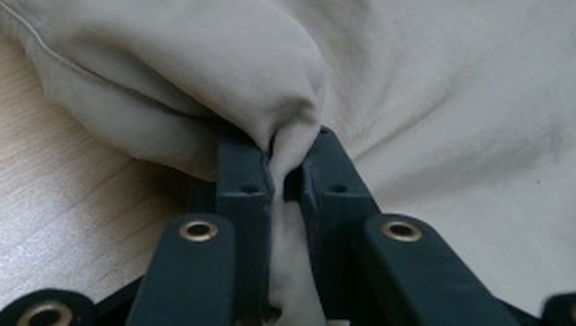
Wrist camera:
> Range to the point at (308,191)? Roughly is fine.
9 cm.
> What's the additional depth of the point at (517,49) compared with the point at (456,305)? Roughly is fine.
12 cm.
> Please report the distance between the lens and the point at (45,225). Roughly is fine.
14 cm.
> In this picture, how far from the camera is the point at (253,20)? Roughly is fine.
12 cm.
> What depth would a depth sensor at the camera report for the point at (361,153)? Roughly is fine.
14 cm.
